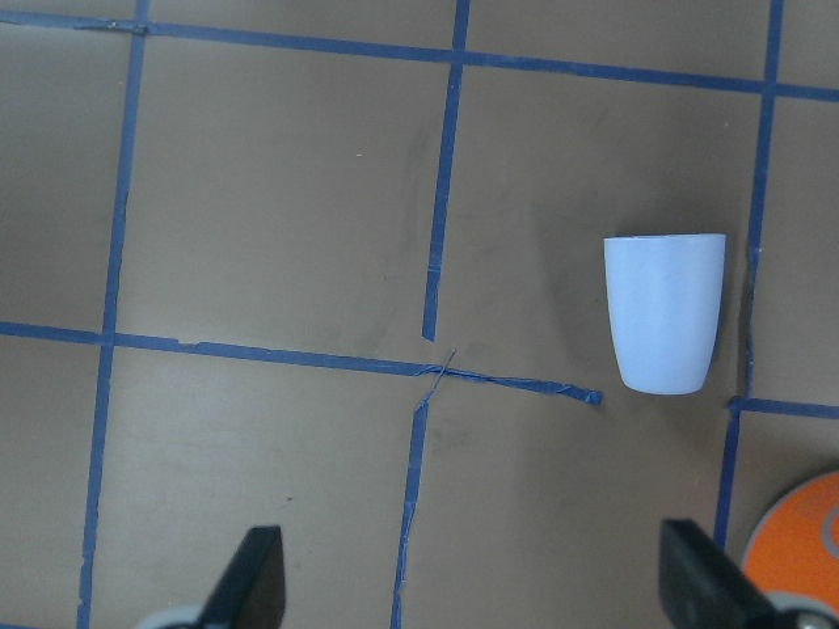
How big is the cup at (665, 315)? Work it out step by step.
Physical size ≈ 10.5 cm
Endpoints: (665, 236), (665, 393)
Size in pixels = 393 - 236 = 157 px
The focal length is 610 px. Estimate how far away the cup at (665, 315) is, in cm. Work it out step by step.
Distance = focal length · physical size / size in pixels = 610 · 10.5 / 157 = 40.8 cm
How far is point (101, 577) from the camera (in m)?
0.476
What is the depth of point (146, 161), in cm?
46.3
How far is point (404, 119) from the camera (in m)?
0.459
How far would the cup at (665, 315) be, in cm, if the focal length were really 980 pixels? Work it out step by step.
Distance = focal length · physical size / size in pixels = 980 · 10.5 / 157 = 65.5 cm
